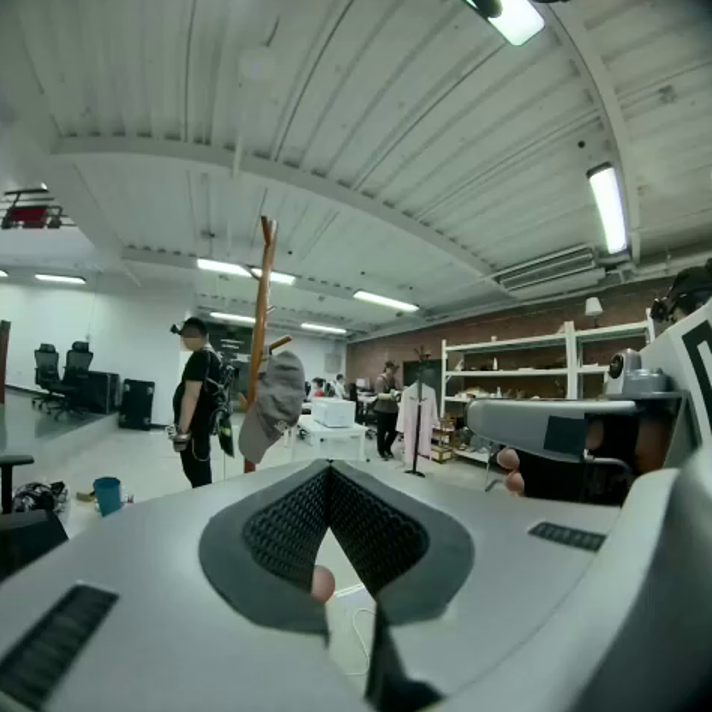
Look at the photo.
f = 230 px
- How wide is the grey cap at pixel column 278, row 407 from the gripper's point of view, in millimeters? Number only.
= 107
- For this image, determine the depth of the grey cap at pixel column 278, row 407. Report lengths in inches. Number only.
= 19.9
